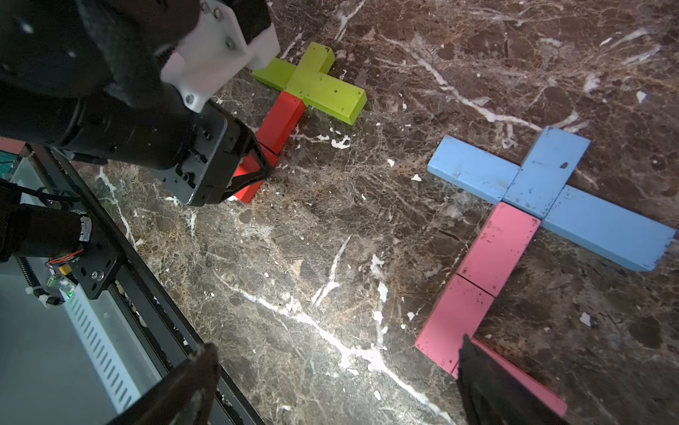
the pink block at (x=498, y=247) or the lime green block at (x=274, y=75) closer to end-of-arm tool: the pink block
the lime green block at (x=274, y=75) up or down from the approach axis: up
